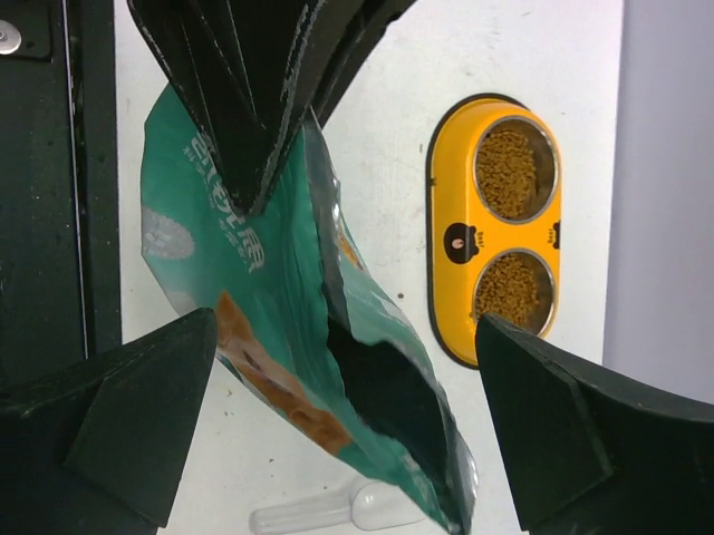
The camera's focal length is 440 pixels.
Tell me how far into the scene the yellow feeder at (452,240) sits, measured from the camera. Report lengths in centimeters.
About 55.3 centimetres
Tell me how far into the scene point (675,128) sits, measured from the camera. Report lengths in centimeters.
About 61.1 centimetres
Tell me how far into the scene point (157,255) sits, measured from the camera. Report lengths in centimeters.
About 24.5 centimetres
Tell me how far into the scene point (616,217) sits, measured from the camera. Report lengths in centimeters.
About 69.7 centimetres
Tell me how far into the scene point (446,321) sits, measured from the camera. Report lengths in centimeters.
About 57.2 centimetres
Tell me how far into the scene point (425,289) sits, measured from the camera. Report lengths in centimeters.
About 57.7 centimetres
Say whether point (544,485) sits closer to the lens than point (696,289) does. (Y/N)
Y
How long would a straight line from point (675,128) to the yellow feeder at (452,240) be? Report lengths in centimeters.
About 37.0 centimetres
